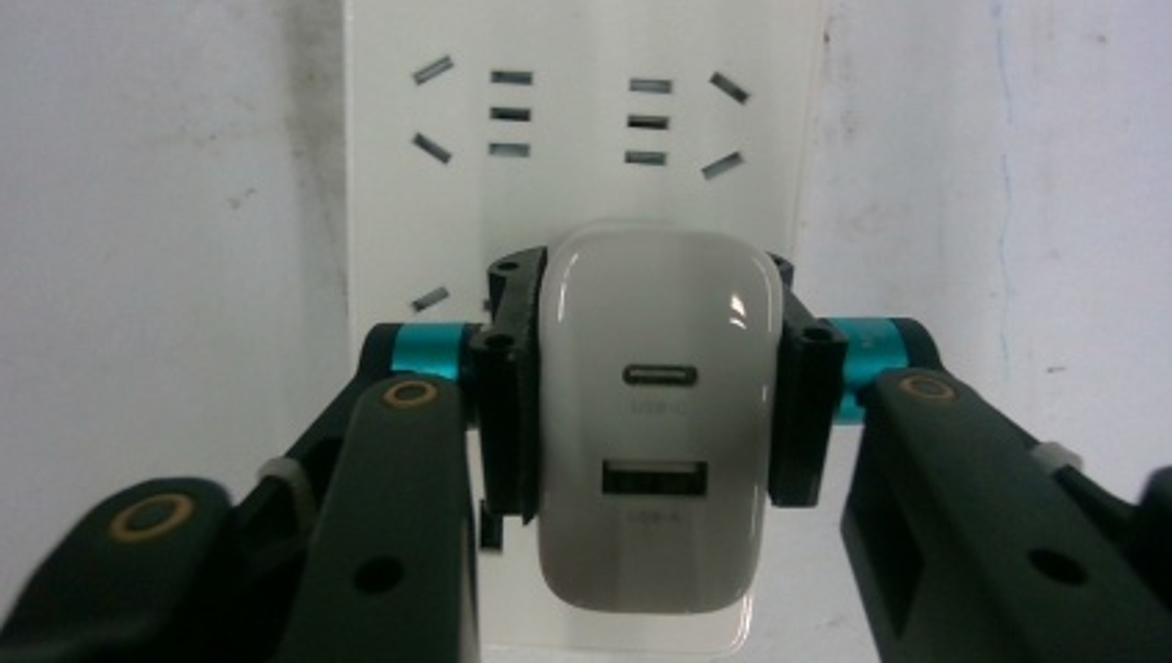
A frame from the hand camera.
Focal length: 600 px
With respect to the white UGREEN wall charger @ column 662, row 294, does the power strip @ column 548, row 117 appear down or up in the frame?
up

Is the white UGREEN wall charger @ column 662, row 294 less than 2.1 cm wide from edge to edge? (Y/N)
N

